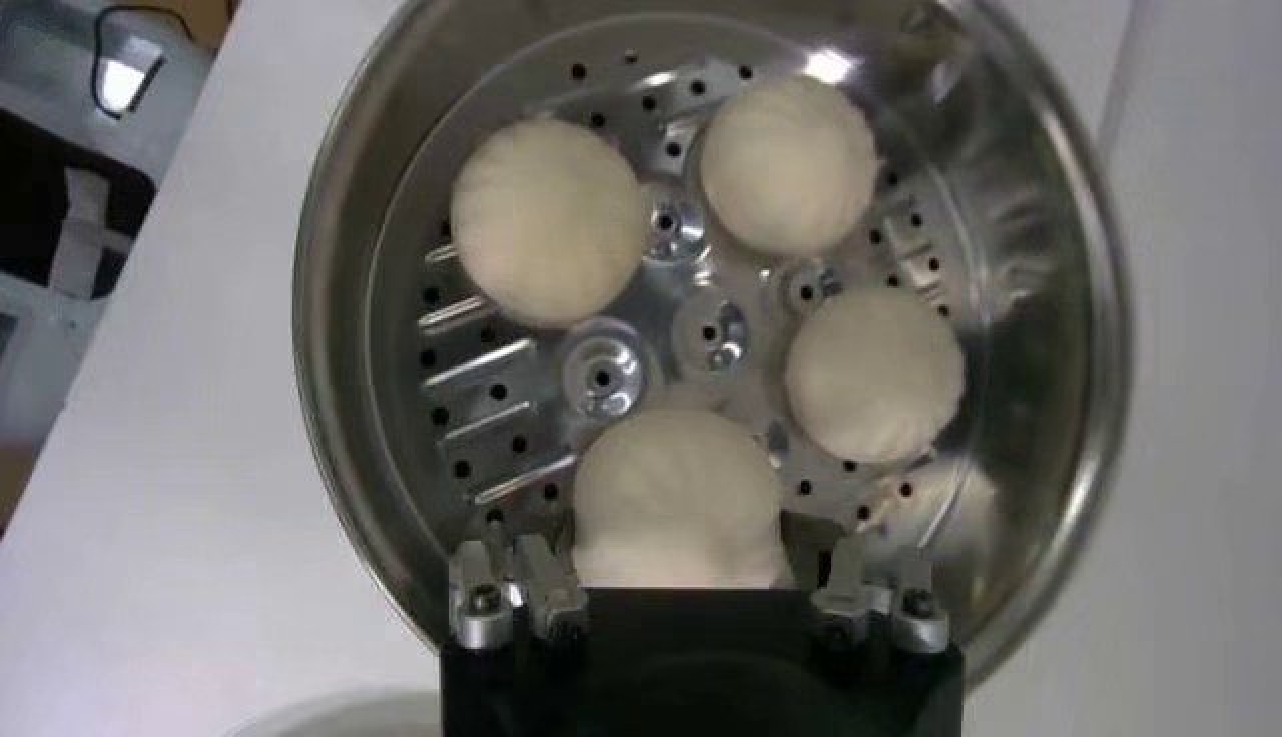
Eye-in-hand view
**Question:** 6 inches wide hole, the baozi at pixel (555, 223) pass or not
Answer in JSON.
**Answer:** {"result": true}

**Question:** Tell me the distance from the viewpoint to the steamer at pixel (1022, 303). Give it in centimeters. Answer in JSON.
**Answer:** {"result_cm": 28}

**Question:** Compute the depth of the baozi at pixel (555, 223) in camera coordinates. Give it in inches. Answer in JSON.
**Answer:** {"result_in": 9}

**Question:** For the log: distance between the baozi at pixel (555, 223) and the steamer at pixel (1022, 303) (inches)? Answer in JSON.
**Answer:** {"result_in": 8}

